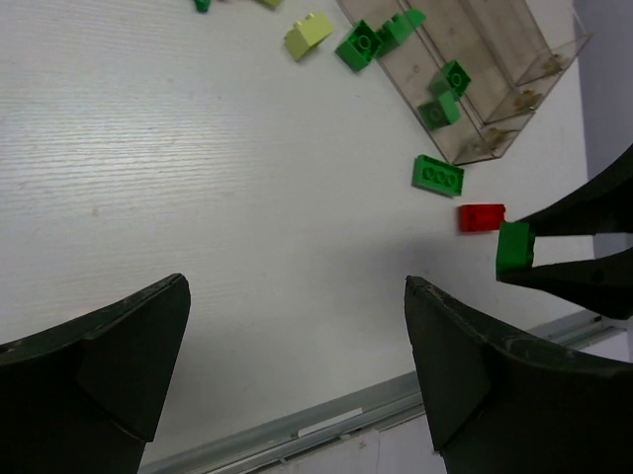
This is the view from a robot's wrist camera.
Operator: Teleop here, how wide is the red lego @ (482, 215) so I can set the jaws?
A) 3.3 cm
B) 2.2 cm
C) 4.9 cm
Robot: A) 3.3 cm
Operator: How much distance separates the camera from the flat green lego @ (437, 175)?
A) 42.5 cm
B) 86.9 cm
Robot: A) 42.5 cm
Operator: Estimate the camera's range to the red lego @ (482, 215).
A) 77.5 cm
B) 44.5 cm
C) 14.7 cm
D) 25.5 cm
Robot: B) 44.5 cm
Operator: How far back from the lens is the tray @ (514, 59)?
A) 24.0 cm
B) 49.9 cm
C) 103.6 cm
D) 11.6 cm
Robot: B) 49.9 cm
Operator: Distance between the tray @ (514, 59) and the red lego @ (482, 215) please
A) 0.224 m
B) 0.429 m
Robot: A) 0.224 m
